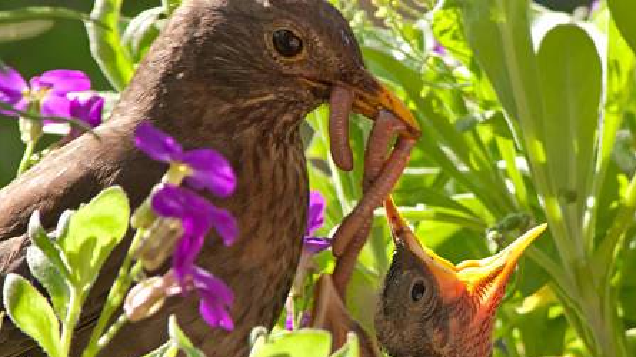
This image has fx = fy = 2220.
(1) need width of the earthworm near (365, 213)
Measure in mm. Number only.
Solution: 4
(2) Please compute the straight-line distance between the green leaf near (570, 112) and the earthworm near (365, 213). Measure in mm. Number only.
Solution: 76
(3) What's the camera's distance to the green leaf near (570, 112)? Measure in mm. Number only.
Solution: 528
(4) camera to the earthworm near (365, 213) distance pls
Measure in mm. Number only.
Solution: 477
